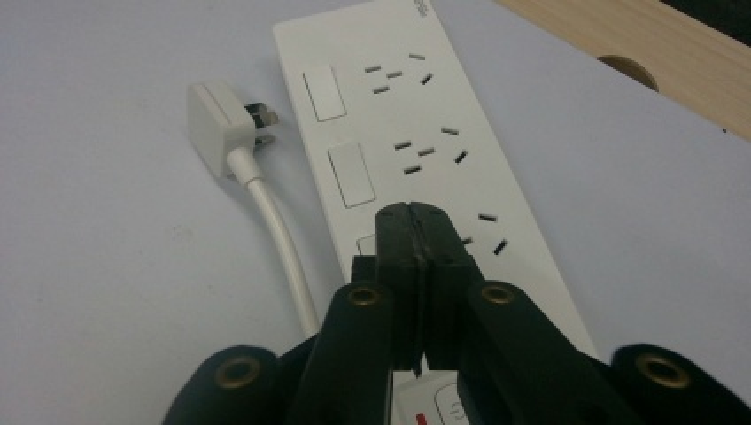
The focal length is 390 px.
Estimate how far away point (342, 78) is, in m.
0.185
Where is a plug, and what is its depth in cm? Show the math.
Location: (225, 121)
Opposite edges: (194, 84), (245, 145)
Apparent span = sqrt((245 - 194)**2 + (145 - 84)**2) = 80 px
Physical span ~ 3.5 cm
Depth = focal length * physical span / apparent span = 390 * 3.5 / 80 = 17.1 cm
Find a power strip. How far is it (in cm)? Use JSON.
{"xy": [402, 146], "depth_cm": 17.5}
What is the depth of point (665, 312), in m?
0.177
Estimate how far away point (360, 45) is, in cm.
19.1
